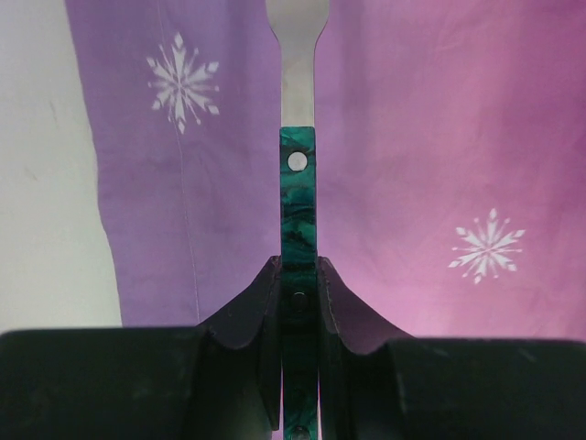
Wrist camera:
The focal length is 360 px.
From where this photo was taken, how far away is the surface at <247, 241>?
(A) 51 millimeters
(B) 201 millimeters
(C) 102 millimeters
B
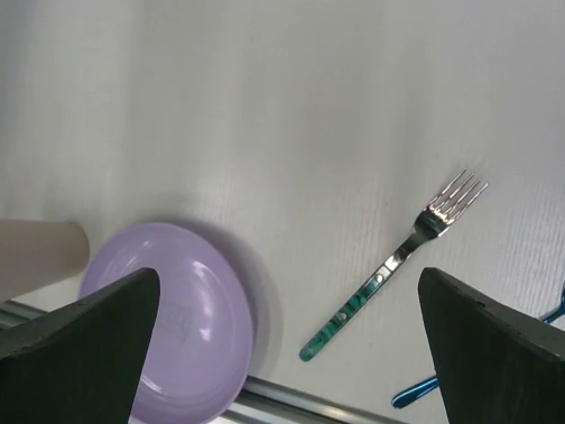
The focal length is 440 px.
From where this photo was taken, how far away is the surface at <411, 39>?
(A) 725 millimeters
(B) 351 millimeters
B
